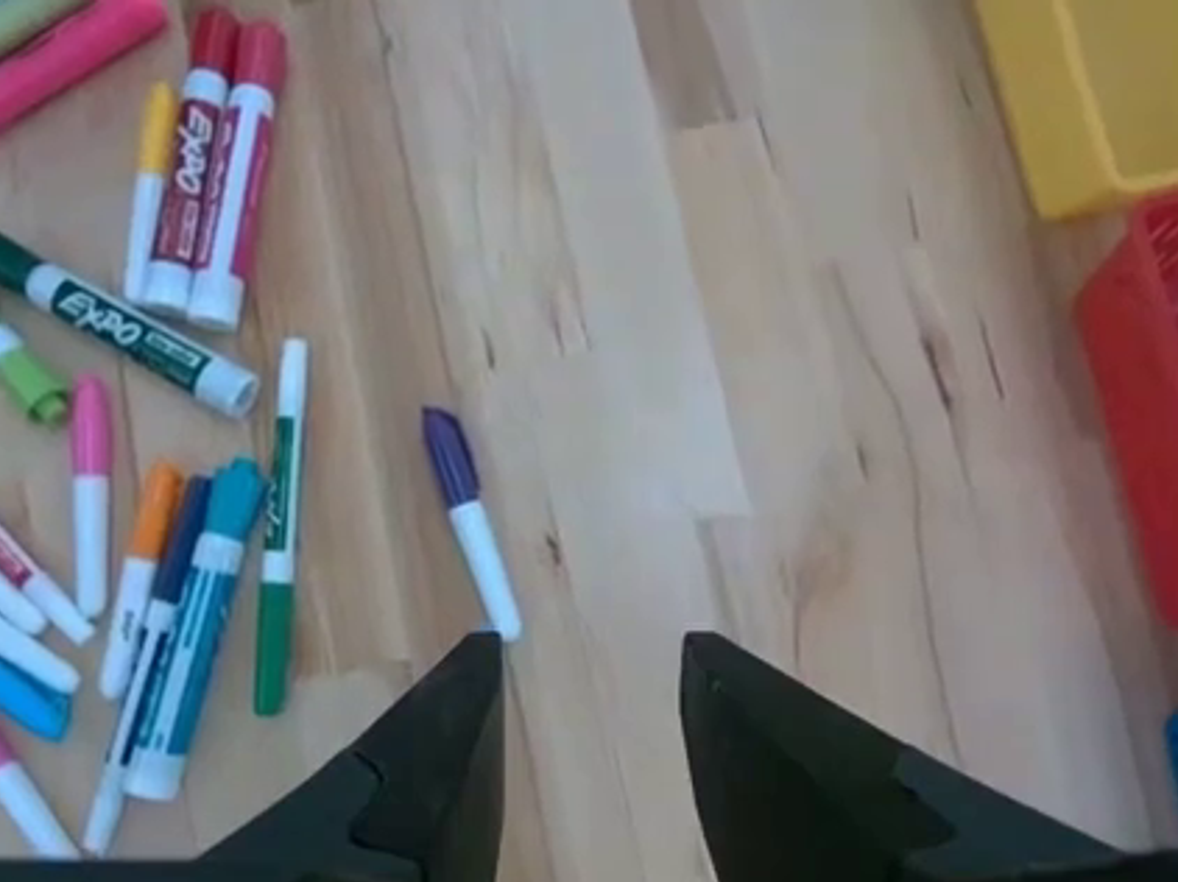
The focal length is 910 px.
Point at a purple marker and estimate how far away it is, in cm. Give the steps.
Location: (450, 450)
Edges: (436, 408), (506, 641)
Apparent span = √((506 - 436)² + (641 - 408)²) = 243 px
Physical span ≈ 8.7 cm
Depth = focal length · physical span / apparent span = 910 · 8.7 / 243 = 32.6 cm
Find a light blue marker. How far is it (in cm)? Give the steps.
Location: (163, 743)
Edges: (148, 799), (247, 459)
Apparent span = √((247 - 148)² + (799 - 459)²) = 354 px
Physical span ≈ 12.2 cm
Depth = focal length · physical span / apparent span = 910 · 12.2 / 354 = 31.4 cm
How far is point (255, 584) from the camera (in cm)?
33.1
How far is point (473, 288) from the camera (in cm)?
34.4
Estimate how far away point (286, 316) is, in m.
0.345
